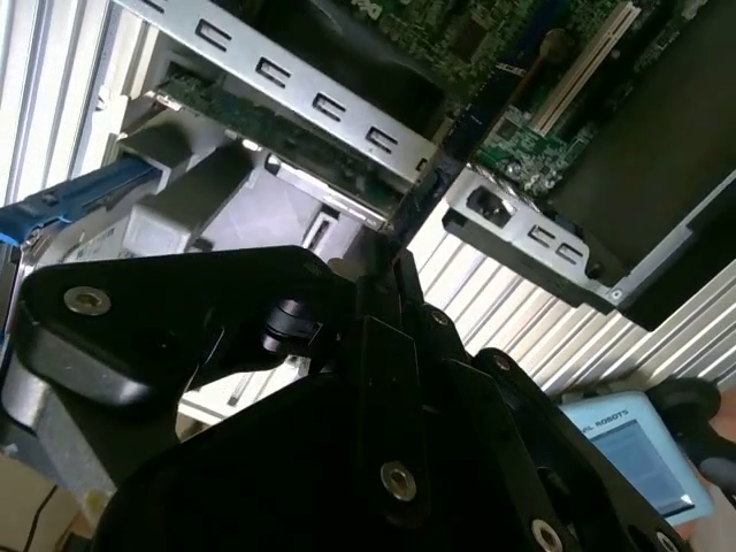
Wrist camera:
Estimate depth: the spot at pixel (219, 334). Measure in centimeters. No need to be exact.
Somewhere near 9 cm.
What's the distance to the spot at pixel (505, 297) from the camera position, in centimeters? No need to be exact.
Maybe 40 cm.
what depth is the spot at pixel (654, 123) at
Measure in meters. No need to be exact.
Estimated at 0.27 m.
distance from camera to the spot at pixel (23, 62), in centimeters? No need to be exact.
Depth: 31 cm.
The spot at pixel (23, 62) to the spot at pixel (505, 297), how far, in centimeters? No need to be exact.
41 cm
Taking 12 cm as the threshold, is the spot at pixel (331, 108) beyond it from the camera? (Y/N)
Y
